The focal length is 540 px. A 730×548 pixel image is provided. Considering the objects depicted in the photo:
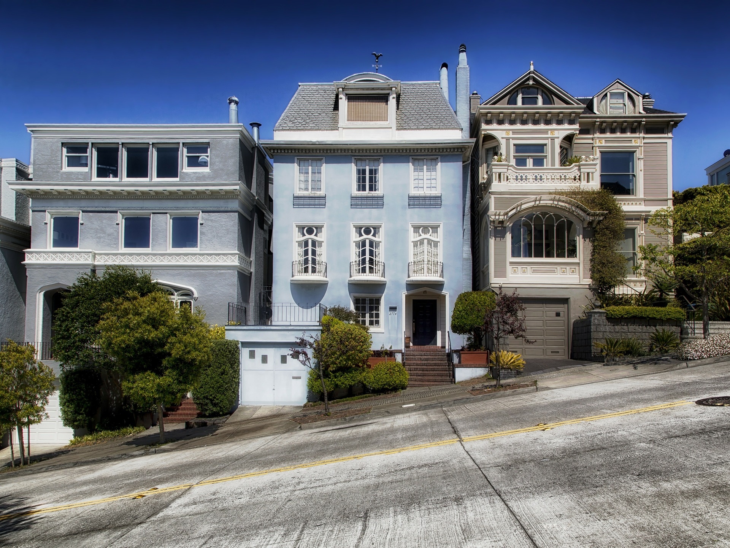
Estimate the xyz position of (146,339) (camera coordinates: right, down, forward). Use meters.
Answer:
(-6.23, 1.87, 15.55)

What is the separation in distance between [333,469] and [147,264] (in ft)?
53.6

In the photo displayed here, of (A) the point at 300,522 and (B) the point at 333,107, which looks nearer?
(A) the point at 300,522

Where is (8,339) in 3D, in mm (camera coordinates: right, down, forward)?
(-14648, 2672, 22359)

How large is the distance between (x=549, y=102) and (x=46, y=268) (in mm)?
22996

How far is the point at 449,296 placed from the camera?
22.8 m

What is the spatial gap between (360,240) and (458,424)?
12.0 metres

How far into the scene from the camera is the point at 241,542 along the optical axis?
286 inches

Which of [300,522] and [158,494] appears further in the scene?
[158,494]

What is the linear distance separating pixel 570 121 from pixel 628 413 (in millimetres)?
16023

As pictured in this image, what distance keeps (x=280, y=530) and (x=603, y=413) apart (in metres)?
7.80

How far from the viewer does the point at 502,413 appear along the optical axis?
1331 cm

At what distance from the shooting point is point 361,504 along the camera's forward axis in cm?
812

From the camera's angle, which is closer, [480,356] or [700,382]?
[700,382]

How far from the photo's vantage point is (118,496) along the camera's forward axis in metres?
10.2

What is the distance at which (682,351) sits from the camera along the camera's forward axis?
17.6 meters

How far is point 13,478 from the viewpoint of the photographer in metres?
14.4

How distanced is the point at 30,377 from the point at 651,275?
21525 millimetres

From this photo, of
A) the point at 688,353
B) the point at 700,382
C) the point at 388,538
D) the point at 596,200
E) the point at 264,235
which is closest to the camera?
the point at 388,538

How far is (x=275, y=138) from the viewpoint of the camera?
23922 mm

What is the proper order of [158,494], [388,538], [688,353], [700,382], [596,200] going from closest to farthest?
[388,538], [158,494], [700,382], [688,353], [596,200]

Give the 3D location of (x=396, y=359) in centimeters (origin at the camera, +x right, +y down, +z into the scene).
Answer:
(126, 344, 2186)

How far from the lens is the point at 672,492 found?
24.2 feet
